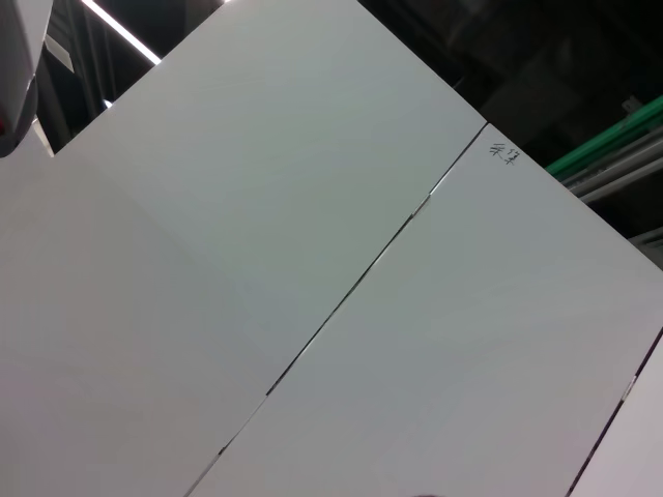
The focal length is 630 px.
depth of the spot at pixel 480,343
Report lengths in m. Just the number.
0.829
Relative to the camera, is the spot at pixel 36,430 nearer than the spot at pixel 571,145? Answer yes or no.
Yes
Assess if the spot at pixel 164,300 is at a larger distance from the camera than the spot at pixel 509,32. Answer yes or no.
No
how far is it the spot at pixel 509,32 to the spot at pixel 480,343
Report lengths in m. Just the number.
1.639
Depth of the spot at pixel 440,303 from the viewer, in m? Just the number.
0.830
